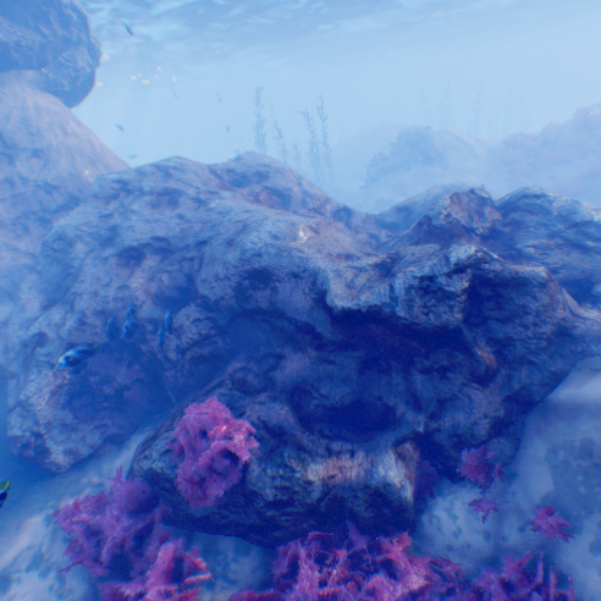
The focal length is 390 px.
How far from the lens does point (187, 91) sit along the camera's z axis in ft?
197

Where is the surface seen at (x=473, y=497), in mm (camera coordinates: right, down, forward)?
(2660, 2974, 6005)

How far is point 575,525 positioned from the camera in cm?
487

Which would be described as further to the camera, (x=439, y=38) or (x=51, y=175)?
(x=439, y=38)

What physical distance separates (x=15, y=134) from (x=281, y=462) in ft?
42.9

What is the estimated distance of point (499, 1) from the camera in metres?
27.8

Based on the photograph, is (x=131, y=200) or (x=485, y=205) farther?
(x=131, y=200)

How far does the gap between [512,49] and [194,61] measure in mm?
58905

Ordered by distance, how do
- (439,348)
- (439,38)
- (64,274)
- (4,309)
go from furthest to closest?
(439,38) → (4,309) → (64,274) → (439,348)

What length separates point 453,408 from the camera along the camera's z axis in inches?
244

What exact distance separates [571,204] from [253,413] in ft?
26.1

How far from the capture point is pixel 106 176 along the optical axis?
1146 centimetres

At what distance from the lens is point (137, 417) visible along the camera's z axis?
863 centimetres

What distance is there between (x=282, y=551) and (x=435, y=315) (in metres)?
3.95

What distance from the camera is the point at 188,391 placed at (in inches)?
313

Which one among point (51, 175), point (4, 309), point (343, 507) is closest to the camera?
point (343, 507)

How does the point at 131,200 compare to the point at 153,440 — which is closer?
the point at 153,440

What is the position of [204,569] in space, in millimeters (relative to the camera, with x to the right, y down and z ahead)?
(-1263, 3642, 5837)

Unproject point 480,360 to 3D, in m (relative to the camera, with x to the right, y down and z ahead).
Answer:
(2.80, 0.91, 5.90)

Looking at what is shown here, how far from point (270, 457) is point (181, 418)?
60.6 inches

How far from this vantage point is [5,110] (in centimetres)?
1237

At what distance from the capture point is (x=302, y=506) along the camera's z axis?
578 centimetres

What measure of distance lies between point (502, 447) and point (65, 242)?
10607 mm
